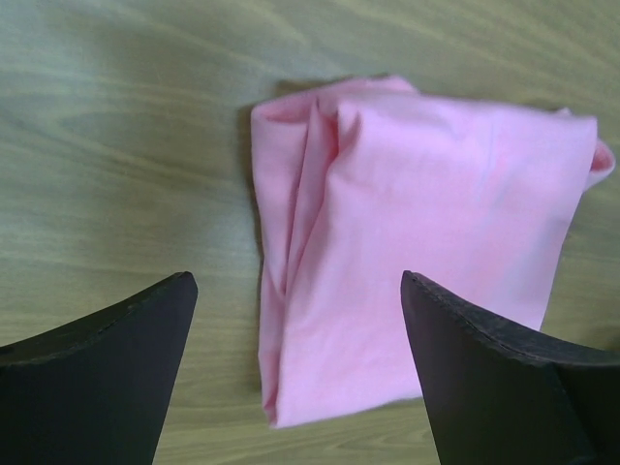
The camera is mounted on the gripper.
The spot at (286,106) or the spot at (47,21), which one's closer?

The spot at (47,21).

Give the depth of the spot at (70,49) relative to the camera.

0.144 m.

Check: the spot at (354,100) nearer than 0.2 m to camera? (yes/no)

Yes.

